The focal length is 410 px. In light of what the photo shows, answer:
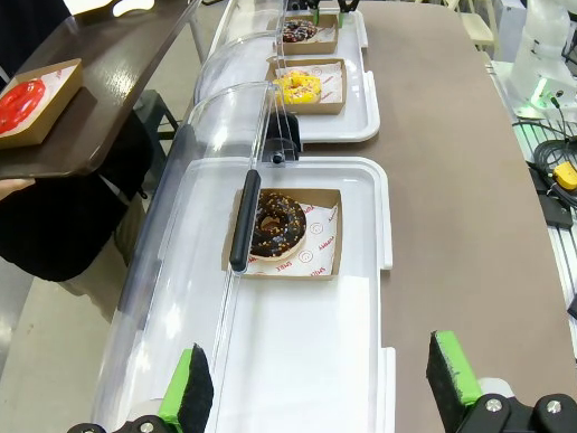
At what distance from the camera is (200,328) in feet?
1.53

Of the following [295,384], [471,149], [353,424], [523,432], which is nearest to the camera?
[523,432]

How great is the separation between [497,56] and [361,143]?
1638 mm

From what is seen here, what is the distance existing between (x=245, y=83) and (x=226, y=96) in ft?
0.10

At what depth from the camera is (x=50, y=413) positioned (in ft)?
4.00

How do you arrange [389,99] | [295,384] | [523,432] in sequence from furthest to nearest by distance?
1. [389,99]
2. [295,384]
3. [523,432]

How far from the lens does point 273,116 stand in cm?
53.6

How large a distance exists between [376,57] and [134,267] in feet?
2.00

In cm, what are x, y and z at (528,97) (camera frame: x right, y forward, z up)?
(58.7, 84.4, 29.4)

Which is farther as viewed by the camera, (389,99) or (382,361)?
(389,99)

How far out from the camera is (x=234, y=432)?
1.274ft

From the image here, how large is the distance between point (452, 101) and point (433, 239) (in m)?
0.31

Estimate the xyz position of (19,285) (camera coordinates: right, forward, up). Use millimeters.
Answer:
(-1249, 1576, -314)

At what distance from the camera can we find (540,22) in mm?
711

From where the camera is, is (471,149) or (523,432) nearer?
(523,432)

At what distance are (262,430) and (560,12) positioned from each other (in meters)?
0.97

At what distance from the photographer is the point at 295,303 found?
1.547 ft

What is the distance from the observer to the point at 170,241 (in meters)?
0.53

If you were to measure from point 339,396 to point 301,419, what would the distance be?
0.155 feet

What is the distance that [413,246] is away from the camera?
51.3 centimetres

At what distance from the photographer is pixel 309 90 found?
2.214 feet

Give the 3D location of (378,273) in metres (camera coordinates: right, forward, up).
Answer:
(0.108, 0.473, -0.068)

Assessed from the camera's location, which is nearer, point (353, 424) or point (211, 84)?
point (353, 424)
